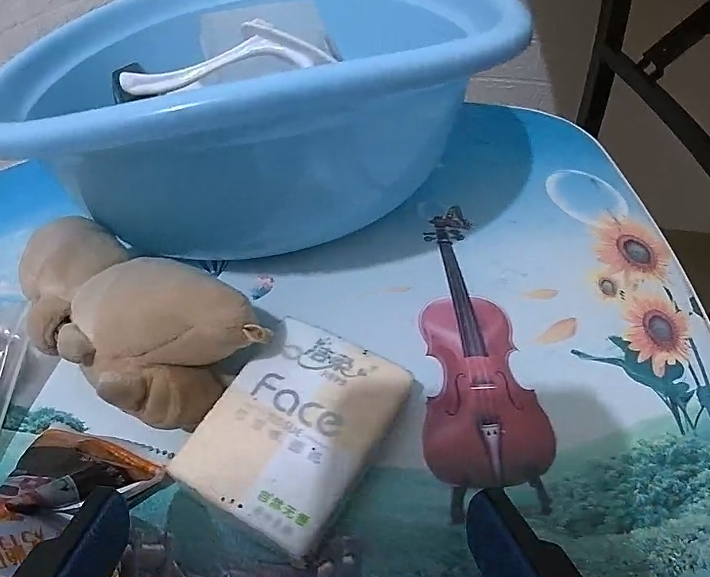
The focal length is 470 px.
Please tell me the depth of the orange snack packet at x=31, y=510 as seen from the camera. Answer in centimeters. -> 9.5 cm.
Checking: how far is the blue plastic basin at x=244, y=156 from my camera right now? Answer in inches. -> 5.3 in from the camera.
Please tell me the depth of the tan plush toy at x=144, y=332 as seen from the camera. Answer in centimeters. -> Somewhere near 11.9 cm.
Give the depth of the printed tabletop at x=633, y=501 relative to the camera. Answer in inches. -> Looks like 4.9 in.
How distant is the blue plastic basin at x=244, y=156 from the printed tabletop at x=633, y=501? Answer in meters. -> About 0.165 m.
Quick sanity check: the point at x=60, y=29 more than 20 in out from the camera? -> no
